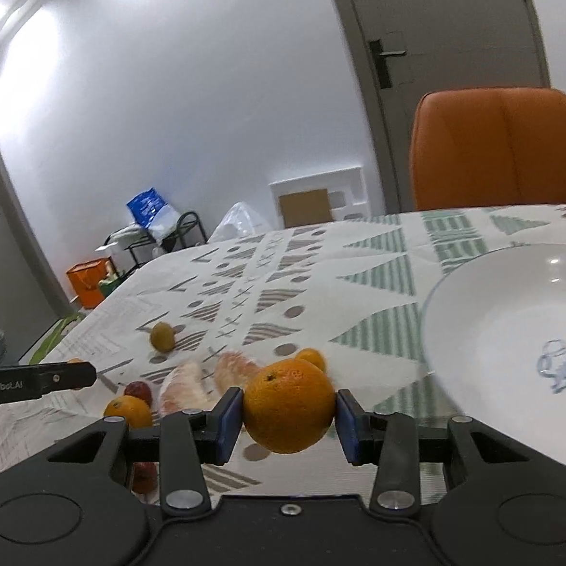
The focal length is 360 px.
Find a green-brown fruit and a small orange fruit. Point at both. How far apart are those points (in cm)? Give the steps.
Green-brown fruit: at (161, 336), depth ≈ 32.3 cm
Small orange fruit: at (289, 397), depth ≈ 12.1 cm
Offset across the image ≈ 12.1 cm
Depth offset = 32.3 - 12.1 = 20.2 cm
Distance = √(offset across the image² + depth offset²) = √(12.1² + 20.2²) = 23.5 cm
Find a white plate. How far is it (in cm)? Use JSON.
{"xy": [544, 342], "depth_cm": 20.4}
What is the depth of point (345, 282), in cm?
33.4
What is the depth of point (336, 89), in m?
1.360
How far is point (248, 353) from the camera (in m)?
0.291
